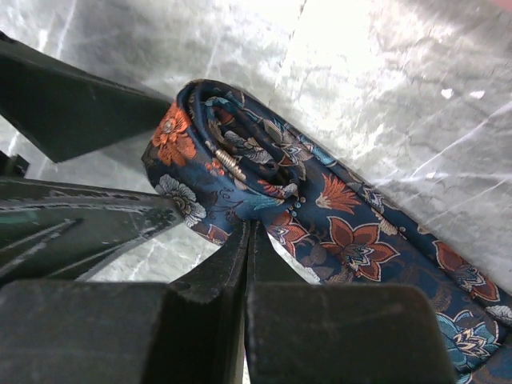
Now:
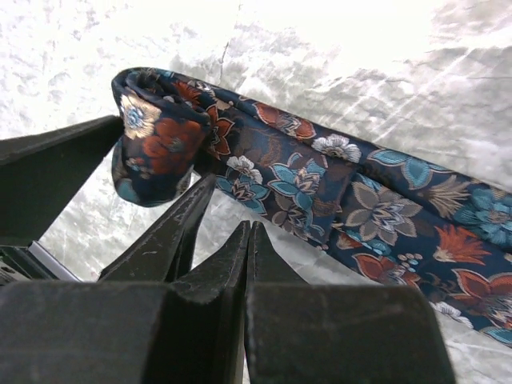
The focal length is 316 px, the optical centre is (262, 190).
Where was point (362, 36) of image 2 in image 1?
[399, 153]
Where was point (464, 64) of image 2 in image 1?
[494, 193]
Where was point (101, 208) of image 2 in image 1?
hidden
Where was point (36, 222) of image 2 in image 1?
moved
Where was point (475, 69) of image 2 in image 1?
[504, 199]
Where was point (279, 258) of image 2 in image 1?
on the gripper
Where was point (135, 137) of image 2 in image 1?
moved
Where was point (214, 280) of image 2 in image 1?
on the gripper
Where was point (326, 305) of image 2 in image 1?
on the gripper
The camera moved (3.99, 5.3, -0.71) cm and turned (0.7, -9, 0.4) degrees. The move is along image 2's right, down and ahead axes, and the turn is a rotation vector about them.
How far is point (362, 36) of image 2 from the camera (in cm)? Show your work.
Same point in image 1: (399, 153)
Lens distortion: small
Corrected for the turn = (399, 153) rotated by (-0.7, 9, -0.4) degrees = (462, 153)
Disparity in y = 153 - 36 = 117 px
Pixels from centre = 153 - 190 = -37 px
Depth = (focal length * move down - pixels from centre * move ahead) / disparity = (316 * 5.3 - (-37) * (-0.71)) / 117 = (1674.8 - 26.27) / 117 = 1648.53 / 117 = 14.1 cm
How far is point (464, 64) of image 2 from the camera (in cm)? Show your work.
Same point in image 1: (494, 193)
Lens distortion: small
Corrected for the turn = (494, 193) rotated by (-0.7, 9, -0.4) degrees = (581, 196)
Disparity in y = 196 - 64 = 132 px
Pixels from centre = 196 - 190 = 6 px
Depth = (focal length * move down - pixels from centre * move ahead) / disparity = (316 * 5.3 - 6 * (-0.71)) / 132 = (1674.8 - (-4.26)) / 132 = 1679.06 / 132 = 12.7 cm
